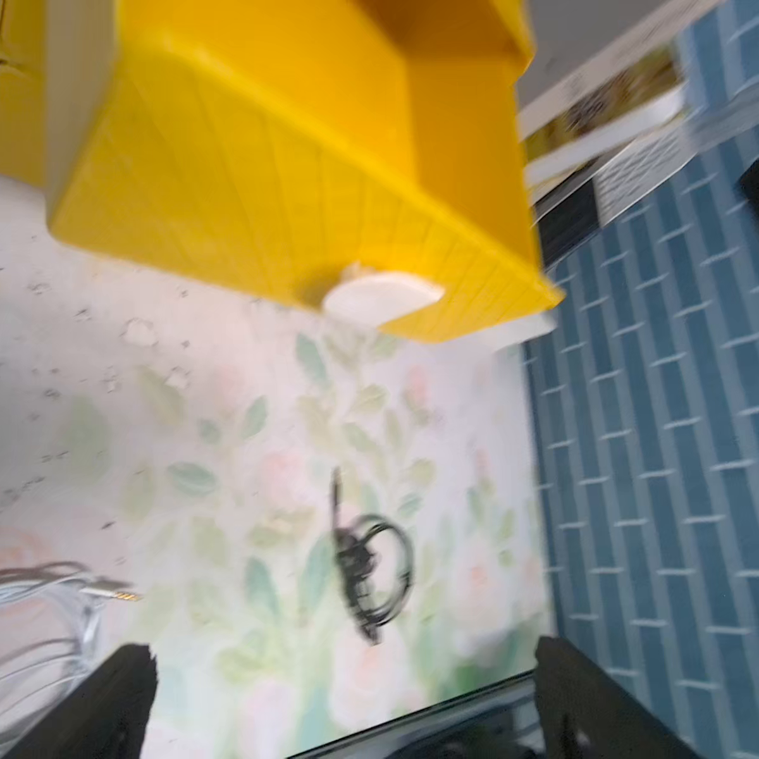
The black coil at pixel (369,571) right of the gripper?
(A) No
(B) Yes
B
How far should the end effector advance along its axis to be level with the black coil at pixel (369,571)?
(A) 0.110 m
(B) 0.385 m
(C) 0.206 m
C
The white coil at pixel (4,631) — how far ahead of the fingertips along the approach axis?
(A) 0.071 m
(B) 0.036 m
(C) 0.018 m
A
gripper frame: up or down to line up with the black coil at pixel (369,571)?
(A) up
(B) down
B
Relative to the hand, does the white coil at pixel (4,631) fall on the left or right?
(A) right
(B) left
B
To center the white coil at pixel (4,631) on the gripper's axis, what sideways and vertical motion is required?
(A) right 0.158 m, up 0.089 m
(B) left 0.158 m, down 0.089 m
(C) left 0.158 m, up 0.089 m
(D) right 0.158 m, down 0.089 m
B
